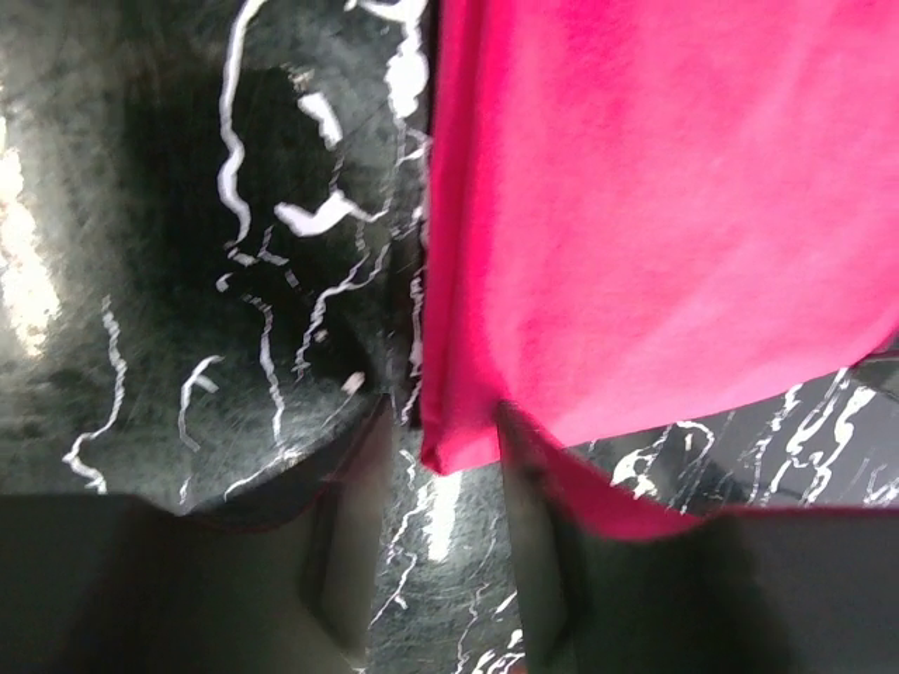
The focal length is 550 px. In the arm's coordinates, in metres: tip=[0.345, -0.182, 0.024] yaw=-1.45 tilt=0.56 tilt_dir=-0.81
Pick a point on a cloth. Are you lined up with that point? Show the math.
Cloth: at (663, 245)
Spot straight below the gripper: (444, 413)
Gap right in the picture ≈ 0.063 m
Gap up in the picture ≈ 0.040 m
Picture right, in the arm's axes = (cos(yaw), sin(yaw)) = (cos(-1.45), sin(-1.45)) = (0.121, -0.993)
Picture up, in the arm's axes = (-sin(yaw), cos(yaw)) = (0.993, 0.121)
Move = gap right · picture right + gap up · picture up = 0.063 · (0.121, -0.993) + 0.040 · (0.993, 0.121) = (0.047, -0.058) m
Target = tip + move = (0.345, -0.182) + (0.047, -0.058) = (0.392, -0.240) m
Distance to move = √(0.047² + (-0.058)²) = 0.075 m
Lined up (within 0.02 m)? 0.075 ≥ 0.02, so no
